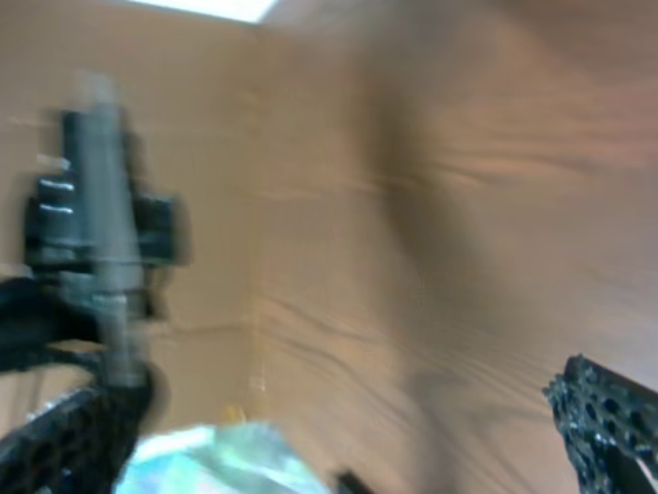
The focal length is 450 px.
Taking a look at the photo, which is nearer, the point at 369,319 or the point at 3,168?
the point at 369,319

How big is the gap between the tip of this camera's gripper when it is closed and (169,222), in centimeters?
23.6

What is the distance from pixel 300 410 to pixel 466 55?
58.8 cm

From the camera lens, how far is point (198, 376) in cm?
89.1

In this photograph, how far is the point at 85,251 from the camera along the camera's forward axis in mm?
259

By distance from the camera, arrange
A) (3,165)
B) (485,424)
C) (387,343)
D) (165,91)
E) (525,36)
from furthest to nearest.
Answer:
(165,91), (3,165), (387,343), (485,424), (525,36)

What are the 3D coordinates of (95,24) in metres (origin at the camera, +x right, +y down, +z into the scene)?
(-0.406, -0.387, 0.755)

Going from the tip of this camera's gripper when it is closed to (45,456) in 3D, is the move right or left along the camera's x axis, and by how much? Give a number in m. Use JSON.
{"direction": "left", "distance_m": 0.044}

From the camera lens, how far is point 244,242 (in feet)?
2.955

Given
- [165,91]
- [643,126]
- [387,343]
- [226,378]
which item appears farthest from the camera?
[226,378]

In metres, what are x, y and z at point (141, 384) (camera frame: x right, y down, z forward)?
(-0.136, 0.100, 0.318)

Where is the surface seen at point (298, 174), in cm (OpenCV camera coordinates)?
(-4.9, -11.4, 70.6)

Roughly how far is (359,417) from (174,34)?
734mm

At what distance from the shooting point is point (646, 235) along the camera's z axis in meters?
0.272

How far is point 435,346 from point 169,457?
71.1 centimetres

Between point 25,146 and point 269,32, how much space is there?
18.02 inches

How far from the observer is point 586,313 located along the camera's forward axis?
30.8 cm

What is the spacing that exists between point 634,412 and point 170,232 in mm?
274

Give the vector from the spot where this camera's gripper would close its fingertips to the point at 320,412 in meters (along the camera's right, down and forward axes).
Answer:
(-0.011, 0.218, 0.583)

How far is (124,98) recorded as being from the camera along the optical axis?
0.786 meters

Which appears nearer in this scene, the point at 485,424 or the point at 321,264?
the point at 485,424

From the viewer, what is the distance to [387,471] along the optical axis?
1.742 feet

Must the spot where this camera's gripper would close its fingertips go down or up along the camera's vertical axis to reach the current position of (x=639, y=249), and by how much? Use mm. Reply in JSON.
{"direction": "up", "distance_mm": 33}

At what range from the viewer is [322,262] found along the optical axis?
64.9 cm

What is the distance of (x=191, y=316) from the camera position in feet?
2.858

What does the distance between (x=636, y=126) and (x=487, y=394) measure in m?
0.238

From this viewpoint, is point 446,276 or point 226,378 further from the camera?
point 226,378
